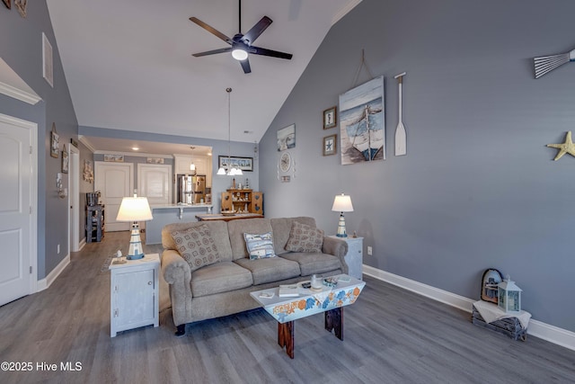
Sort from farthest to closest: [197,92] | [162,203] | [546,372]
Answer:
[162,203]
[197,92]
[546,372]

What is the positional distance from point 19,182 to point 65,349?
2.26m

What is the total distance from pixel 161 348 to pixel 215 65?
4661mm

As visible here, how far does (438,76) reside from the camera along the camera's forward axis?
3.14m

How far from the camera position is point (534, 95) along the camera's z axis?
2420 millimetres

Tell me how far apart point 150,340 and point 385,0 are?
503 cm

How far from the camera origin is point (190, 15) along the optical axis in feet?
13.2

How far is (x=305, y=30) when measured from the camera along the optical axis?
4.78 meters

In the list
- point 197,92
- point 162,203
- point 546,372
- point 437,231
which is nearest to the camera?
point 546,372

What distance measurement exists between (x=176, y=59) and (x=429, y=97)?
4185 mm

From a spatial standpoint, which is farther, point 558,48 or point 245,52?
point 245,52

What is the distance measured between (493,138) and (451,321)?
190cm

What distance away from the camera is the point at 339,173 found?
4684 mm

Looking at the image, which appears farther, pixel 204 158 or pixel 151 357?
pixel 204 158

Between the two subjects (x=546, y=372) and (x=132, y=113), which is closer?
(x=546, y=372)

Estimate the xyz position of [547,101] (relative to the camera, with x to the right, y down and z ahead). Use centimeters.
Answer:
(231, -81, 234)

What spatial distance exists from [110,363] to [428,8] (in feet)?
15.9

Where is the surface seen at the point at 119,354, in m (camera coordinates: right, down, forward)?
(-1.33, 1.29, 2.09)

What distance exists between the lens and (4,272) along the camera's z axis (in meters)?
3.02

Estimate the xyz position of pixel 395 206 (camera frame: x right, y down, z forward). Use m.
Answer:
(1.52, 0.20, 3.69)

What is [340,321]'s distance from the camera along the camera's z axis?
2316 mm

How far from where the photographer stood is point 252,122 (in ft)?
22.6

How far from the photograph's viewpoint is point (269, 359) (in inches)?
80.9
